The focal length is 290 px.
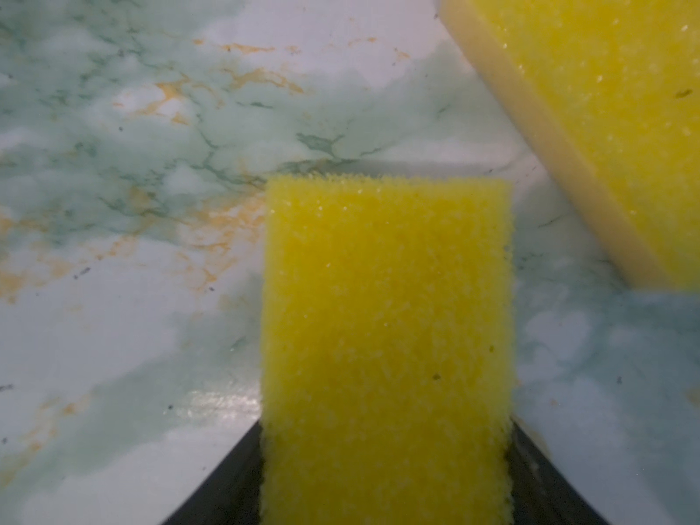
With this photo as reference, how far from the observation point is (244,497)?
0.075m

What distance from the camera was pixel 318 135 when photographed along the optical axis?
0.340 feet

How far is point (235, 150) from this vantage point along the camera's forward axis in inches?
4.20

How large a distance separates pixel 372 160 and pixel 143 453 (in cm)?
12.1

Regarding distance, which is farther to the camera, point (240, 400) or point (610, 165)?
point (240, 400)

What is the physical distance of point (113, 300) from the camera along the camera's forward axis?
0.110 meters

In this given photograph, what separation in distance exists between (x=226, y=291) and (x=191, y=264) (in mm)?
15

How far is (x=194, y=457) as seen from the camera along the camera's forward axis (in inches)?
4.17

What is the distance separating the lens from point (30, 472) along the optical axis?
112mm

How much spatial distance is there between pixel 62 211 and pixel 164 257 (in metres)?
0.039

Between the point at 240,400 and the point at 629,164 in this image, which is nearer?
the point at 629,164

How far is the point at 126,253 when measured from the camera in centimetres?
11.0

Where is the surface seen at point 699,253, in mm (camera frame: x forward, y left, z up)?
(71, -98, 2)

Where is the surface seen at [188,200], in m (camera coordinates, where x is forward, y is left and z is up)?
(0.108, 0.055, 0.021)

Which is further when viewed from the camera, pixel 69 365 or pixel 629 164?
pixel 69 365

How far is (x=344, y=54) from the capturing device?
103 millimetres

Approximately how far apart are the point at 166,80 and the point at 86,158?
3.8 centimetres
